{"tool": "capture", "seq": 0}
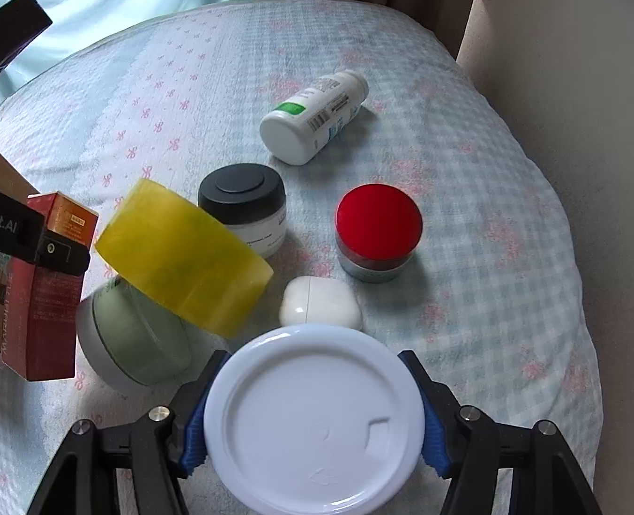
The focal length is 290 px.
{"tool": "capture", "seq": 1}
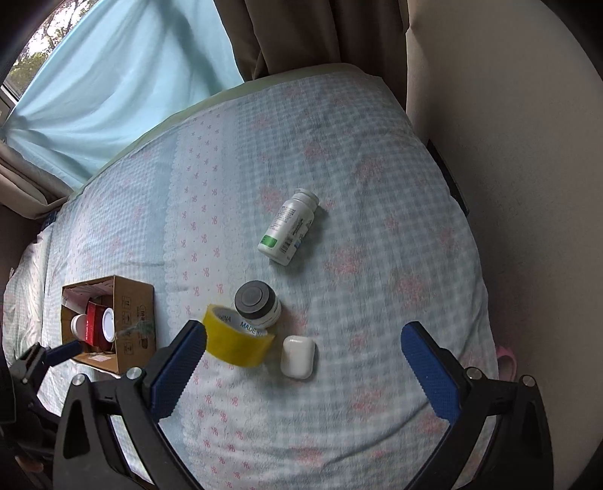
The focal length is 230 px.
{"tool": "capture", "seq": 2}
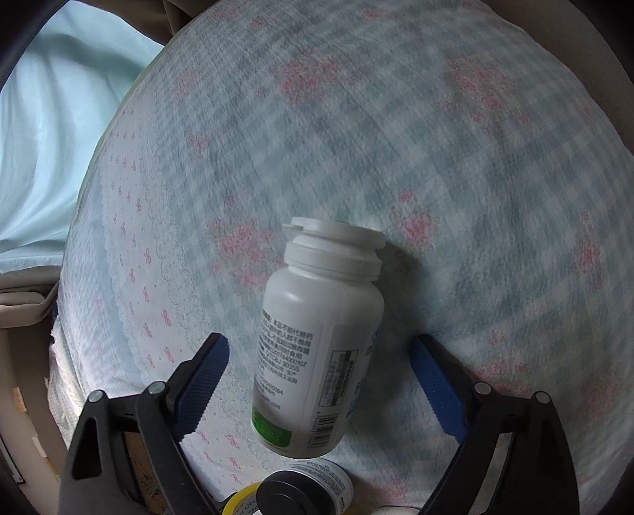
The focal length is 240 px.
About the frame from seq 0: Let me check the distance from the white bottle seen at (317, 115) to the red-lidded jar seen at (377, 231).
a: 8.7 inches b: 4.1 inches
b

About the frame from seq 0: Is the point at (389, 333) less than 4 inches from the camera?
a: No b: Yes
a

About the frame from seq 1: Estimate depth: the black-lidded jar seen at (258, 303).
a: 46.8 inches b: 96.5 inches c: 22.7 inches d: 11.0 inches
d

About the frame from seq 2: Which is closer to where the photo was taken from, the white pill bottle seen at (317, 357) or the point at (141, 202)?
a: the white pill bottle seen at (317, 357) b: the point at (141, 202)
a

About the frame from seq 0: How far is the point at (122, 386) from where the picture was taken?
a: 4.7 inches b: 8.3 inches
a

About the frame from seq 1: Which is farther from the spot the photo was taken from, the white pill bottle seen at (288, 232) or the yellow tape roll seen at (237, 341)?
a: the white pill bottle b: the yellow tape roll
a

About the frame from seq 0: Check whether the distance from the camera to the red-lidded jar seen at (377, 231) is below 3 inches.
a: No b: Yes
a

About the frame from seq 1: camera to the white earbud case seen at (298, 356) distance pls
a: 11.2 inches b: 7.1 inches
a

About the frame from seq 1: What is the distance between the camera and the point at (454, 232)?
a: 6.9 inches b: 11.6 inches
b

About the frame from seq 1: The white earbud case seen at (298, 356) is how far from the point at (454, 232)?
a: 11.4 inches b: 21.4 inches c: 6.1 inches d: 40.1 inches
a

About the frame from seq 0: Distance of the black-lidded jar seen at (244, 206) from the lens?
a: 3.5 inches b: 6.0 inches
b

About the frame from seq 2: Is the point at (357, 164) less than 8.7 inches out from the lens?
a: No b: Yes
b

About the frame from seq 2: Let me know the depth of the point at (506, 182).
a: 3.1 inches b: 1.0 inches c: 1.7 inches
a

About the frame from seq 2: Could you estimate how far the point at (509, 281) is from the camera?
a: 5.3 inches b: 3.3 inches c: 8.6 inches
b

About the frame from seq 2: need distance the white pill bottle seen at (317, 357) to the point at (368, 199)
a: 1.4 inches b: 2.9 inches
b

